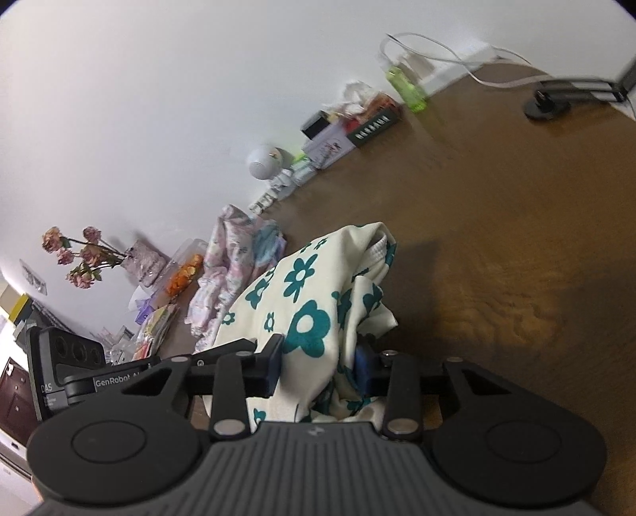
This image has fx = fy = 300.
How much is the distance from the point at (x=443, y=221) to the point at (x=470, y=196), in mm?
35 mm
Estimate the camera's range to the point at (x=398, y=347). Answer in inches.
7.6 in
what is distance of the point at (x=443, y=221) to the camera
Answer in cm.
24.0 cm
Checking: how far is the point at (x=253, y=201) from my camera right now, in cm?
79.9 cm
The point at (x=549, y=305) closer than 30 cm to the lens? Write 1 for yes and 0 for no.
1
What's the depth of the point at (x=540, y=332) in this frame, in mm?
125 mm
